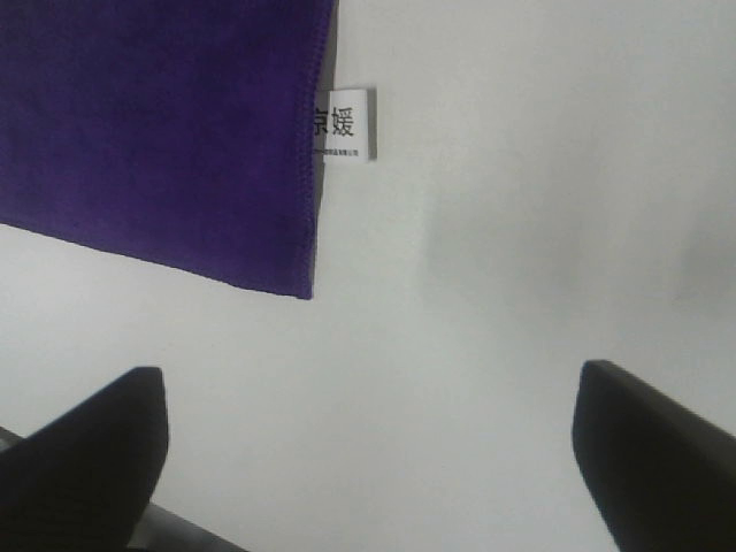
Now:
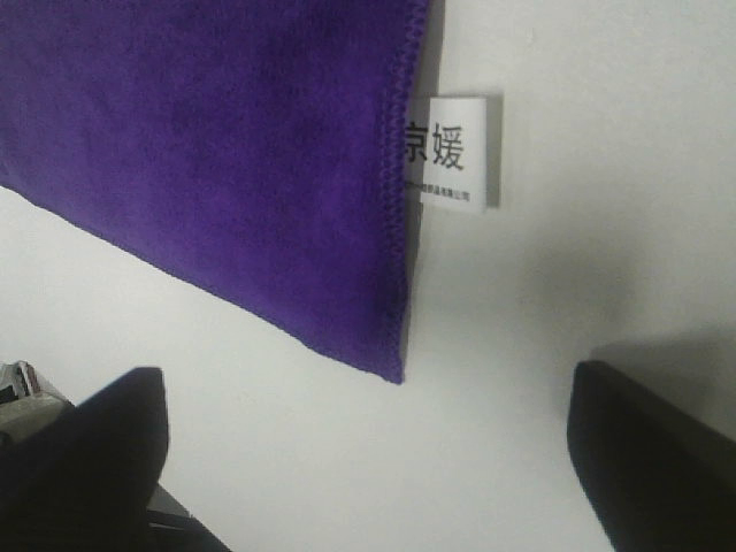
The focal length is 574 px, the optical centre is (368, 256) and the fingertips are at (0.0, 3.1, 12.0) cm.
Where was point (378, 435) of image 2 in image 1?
[292, 347]
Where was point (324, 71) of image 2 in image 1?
[251, 74]
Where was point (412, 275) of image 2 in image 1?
[318, 216]
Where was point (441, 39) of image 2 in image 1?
[335, 54]
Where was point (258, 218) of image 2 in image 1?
[190, 188]
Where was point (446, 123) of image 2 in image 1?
[341, 106]
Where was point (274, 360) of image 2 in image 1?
[203, 308]
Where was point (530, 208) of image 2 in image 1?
[396, 159]
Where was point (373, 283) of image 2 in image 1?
[288, 224]
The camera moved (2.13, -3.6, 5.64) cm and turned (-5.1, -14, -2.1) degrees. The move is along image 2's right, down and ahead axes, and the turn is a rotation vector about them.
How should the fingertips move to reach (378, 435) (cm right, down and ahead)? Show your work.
Match in image 1: (292, 347)
Lens distortion: small
Corrected for the turn = (292, 347) rotated by (5.1, 14, 2.1) degrees = (431, 295)
Shift in y = 295 - 435 = -140 px
Pixels from centre = 295 - 256 = 39 px
Depth = (focal length * move down - pixels from centre * move ahead) / shift = (574 * (-3.6) - 39 * 5.64) / (-140) = (-2066.4 - 219.96) / (-140) = -2286.36 / (-140) = 16.3 cm
Right of the camera = (x - centre x) * depth / focal length = (378 - 368) * 16.3 / 574 = 0.3 cm
Down from the camera = (y - centre y) * depth / focal length = (435 - 256) * 16.3 / 574 = 5.1 cm
From the fingertips = (right, down, depth) - fingertips = (0.3, 5.1, 16.3) - (0.0, 3.1, 12.0) = (0.3, 2.0, 4.3) cm
Would the fingertips close on that exact spot? no
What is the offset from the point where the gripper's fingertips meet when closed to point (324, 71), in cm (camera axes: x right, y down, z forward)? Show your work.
Match in image 1: (251, 74)
Lens distortion: small
Corrected for the turn = (251, 74) rotated by (5.1, 14, 2.1) degrees = (399, 18)
Shift in x = 399 - 324 = 75 px
Pixels from centre = 399 - 368 = 31 px
Depth = (focal length * move right - pixels from centre * move ahead) / shift = (574 * 2.13 - 31 * 5.64) / 75 = (1222.62 - 174.84) / 75 = 1047.78 / 75 = 14.0 cm
Right of the camera = (x - centre x) * depth / focal length = (324 - 368) * 14.0 / 574 = -1.1 cm
Down from the camera = (y - centre y) * depth / focal length = (71 - 256) * 14.0 / 574 = -4.5 cm
From the fingertips = (right, down, depth) - fingertips = (-1.1, -4.5, 14.0) - (0.0, 3.1, 12.0) = (-1.1, -7.6, 2.0) cm
Would the fingertips close on that exact spot? no
